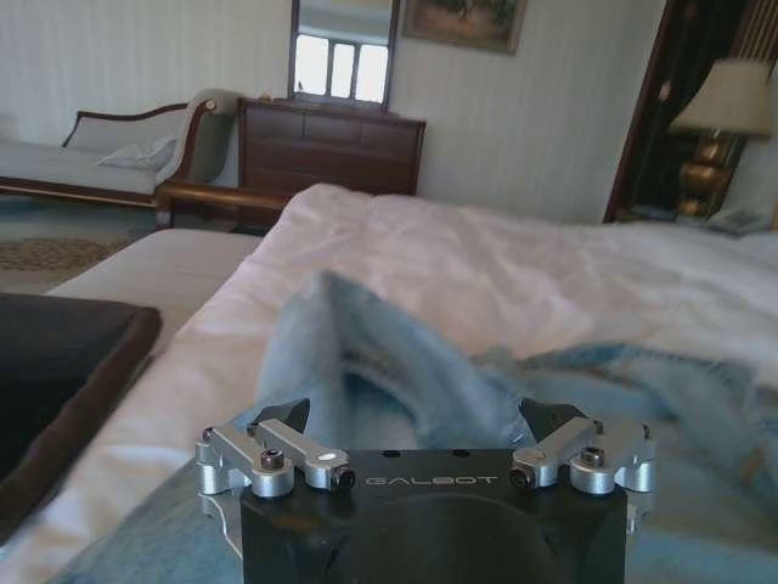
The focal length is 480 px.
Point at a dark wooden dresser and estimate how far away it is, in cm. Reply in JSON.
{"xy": [298, 146], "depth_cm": 302.3}
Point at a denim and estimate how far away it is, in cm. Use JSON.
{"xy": [384, 383], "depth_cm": 35.1}
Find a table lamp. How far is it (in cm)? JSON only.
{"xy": [731, 106], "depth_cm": 218.1}
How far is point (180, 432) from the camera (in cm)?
38.6
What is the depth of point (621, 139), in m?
3.58
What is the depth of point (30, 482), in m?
0.32
